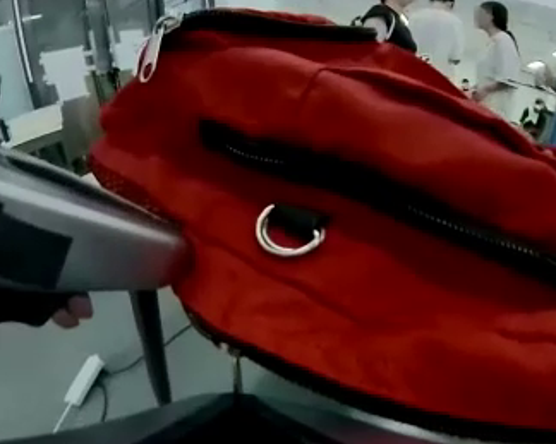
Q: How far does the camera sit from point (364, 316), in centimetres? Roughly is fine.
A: Point (364, 316) sits about 9 centimetres away.
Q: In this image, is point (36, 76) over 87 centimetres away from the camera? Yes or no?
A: Yes
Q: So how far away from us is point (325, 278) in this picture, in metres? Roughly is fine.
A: Depth: 0.11 metres.
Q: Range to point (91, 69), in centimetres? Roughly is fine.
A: Estimated at 217 centimetres.
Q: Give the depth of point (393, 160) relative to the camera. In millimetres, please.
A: Approximately 100 millimetres.
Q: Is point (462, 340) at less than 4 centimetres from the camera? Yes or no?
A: No
